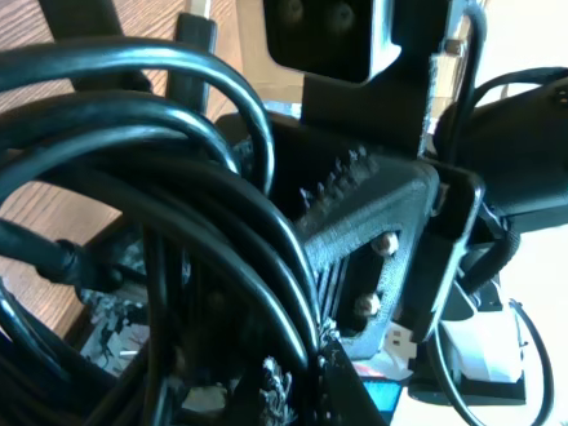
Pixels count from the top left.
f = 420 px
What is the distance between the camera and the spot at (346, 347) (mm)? About 126 millimeters.
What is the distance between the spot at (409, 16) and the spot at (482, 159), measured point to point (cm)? About 9.1 centimeters.
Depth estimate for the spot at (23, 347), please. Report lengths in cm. About 11.5 centimeters.
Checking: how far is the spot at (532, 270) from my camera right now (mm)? About 1123 millimeters.
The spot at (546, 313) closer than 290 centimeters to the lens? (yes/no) Yes.
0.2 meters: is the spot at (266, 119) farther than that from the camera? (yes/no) No.
